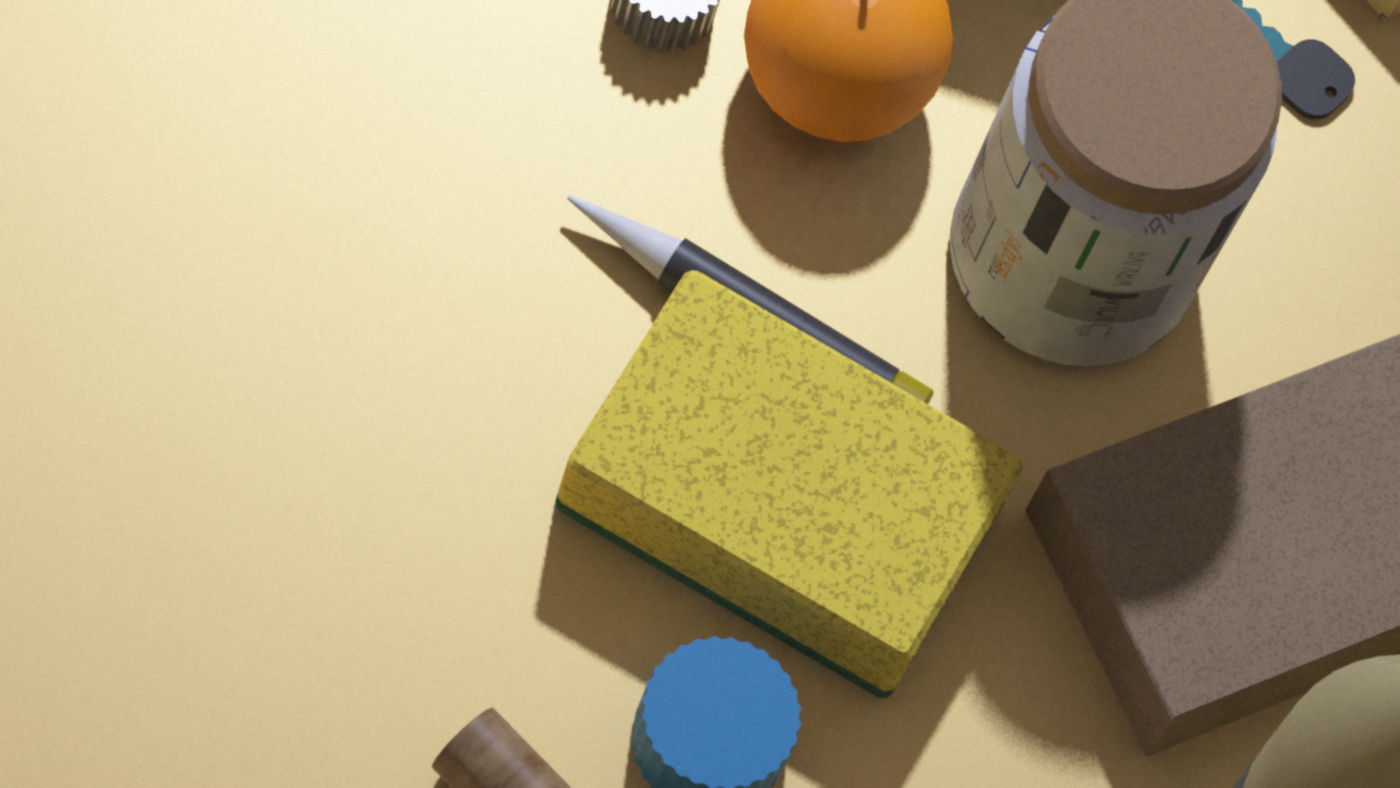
(1) Please work out how wide the sponge at (x=786, y=483) is.
Solution: ~0.3 ft
(2) Report the longest visible dimension of the sponge at (x=786, y=483).
Solution: ~0.4 ft
(3) Work out how far the cap is from the camera's viewpoint.
Solution: ~4.9 ft
(4) How far do you reckon the sponge at (x=786, y=483) is from the jar at (x=1115, y=174)?
Solution: ~0.4 ft
